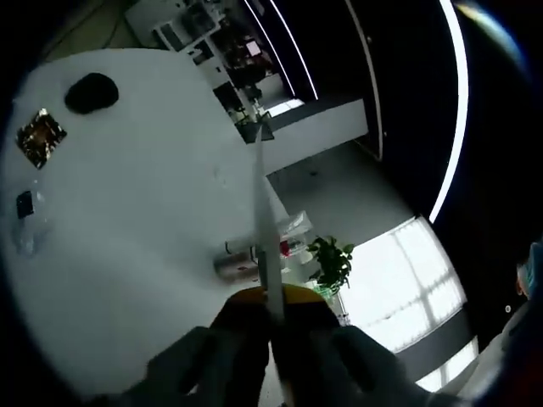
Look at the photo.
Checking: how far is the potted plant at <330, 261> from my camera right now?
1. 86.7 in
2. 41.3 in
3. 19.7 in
2. 41.3 in
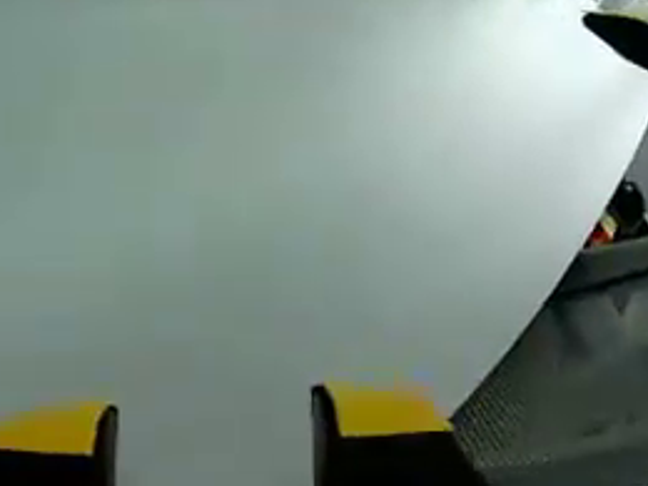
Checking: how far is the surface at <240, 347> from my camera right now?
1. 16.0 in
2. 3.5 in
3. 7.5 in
3. 7.5 in
